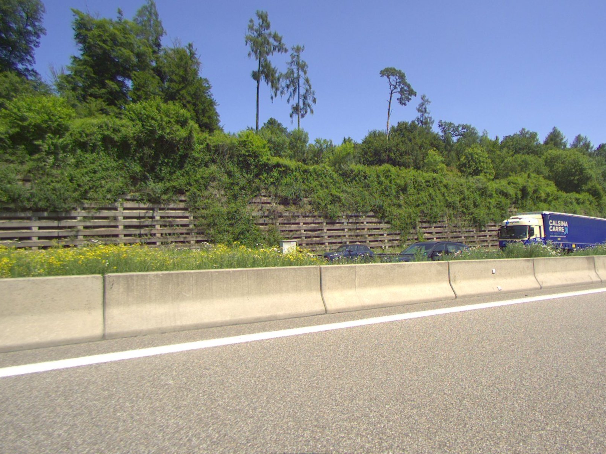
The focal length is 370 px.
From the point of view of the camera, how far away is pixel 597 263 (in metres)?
12.3

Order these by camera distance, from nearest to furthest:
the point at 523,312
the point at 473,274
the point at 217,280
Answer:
the point at 217,280 → the point at 523,312 → the point at 473,274

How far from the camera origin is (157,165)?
91.6 ft

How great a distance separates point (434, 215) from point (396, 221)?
602 cm

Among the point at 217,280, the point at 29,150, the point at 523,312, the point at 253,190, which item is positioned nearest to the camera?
the point at 217,280

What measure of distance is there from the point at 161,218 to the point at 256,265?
75.8 feet

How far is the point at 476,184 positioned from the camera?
46984 millimetres

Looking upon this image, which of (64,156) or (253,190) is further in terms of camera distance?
(253,190)

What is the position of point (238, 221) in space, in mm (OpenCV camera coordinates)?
(-5180, -404, 29836)

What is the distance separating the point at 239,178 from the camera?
31.1 m

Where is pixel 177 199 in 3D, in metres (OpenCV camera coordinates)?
(-9.45, -2.03, 28.39)

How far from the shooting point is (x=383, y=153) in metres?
68.7

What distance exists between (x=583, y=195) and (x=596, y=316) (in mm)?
70025

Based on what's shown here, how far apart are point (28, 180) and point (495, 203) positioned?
49.0 meters

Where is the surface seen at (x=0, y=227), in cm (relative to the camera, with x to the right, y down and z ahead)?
(-1827, 3, 2285)

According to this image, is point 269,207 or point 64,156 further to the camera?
point 269,207

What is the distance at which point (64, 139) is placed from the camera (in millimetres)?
25126

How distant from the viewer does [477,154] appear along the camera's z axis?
56655 millimetres

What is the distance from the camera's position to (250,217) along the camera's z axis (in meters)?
30.7

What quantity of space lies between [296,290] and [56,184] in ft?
78.5

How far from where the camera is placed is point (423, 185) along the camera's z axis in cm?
4179

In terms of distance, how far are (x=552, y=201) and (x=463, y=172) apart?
1444 centimetres

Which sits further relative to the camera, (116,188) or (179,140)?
(179,140)
